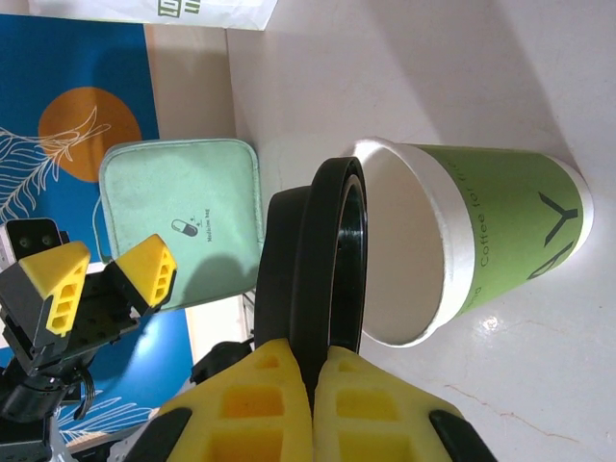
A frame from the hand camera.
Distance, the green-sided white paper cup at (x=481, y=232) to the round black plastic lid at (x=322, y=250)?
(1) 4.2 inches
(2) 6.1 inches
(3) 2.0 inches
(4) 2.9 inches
(4) 2.9 inches
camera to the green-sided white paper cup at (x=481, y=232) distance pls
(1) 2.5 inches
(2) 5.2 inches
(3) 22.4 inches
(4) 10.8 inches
(2) 5.2 inches
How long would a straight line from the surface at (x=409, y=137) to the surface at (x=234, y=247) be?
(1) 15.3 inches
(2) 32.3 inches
(1) 15.3 inches
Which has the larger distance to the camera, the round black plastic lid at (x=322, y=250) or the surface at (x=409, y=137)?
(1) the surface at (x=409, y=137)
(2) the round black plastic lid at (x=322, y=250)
(1) the surface at (x=409, y=137)
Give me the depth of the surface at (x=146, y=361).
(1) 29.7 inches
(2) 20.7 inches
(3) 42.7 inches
(1) 29.7 inches
